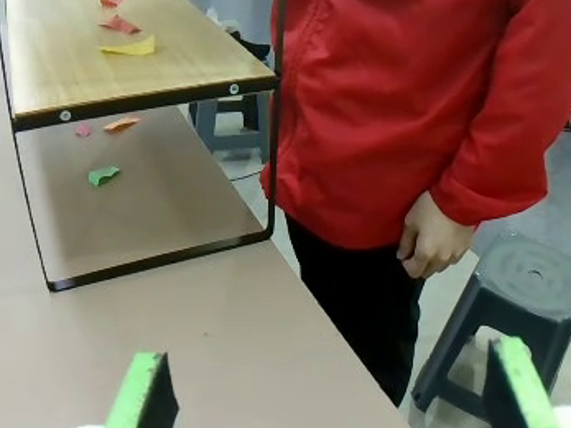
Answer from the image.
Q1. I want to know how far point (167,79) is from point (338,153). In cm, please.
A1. Looks like 22.0cm.

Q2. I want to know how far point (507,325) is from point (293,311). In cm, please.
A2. Looks like 88.0cm.

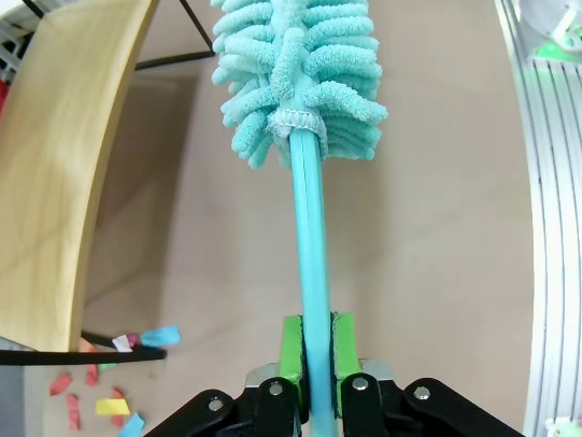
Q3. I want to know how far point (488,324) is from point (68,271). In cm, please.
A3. Looks like 39.0cm.

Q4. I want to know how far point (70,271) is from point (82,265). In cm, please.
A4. Looks like 1.1cm.

